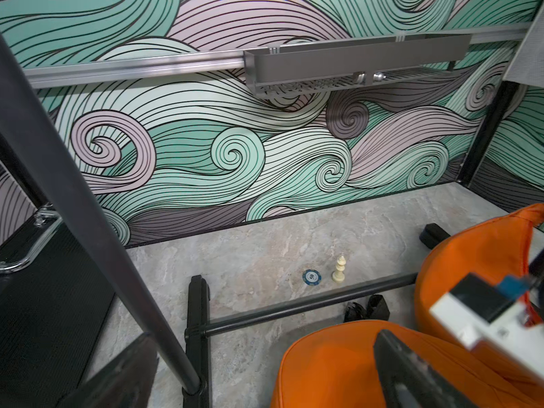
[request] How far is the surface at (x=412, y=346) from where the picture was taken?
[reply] Roughly 12.8 in.
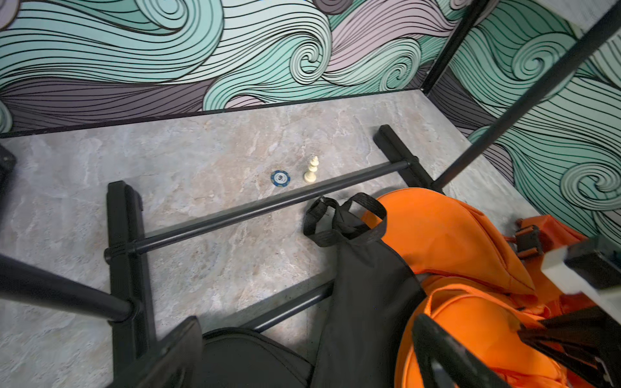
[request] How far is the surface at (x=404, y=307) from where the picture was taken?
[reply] Roughly 12.3 in.
